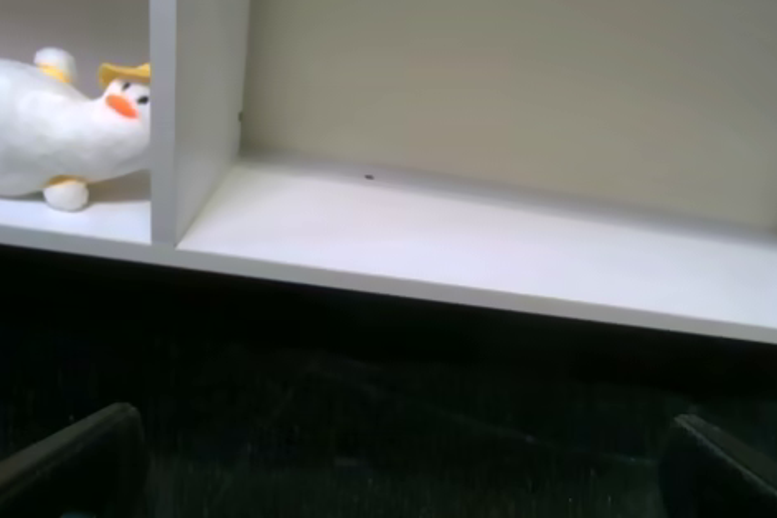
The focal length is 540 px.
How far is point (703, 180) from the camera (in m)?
0.497
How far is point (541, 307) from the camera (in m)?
0.321
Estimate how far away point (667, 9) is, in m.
0.423
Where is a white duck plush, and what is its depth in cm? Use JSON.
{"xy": [35, 124], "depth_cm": 27.5}
